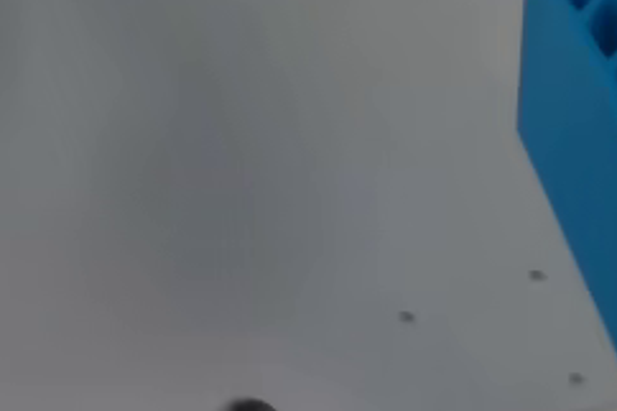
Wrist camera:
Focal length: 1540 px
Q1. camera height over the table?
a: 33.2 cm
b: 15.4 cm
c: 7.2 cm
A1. a

